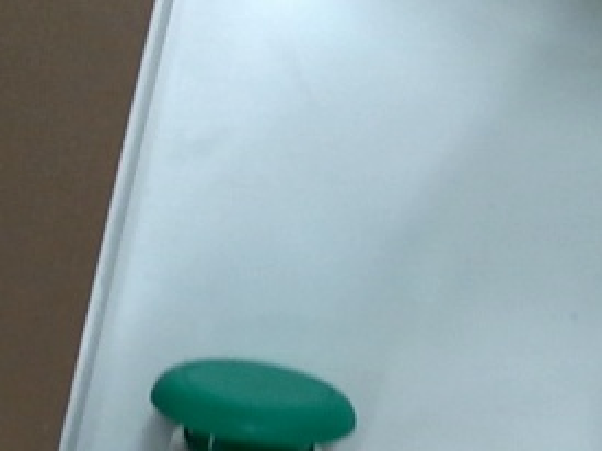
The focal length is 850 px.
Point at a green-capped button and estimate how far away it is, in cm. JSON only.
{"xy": [257, 417], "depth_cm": 14.8}
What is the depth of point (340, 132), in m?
0.175
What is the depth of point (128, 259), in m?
0.172
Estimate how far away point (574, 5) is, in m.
0.178
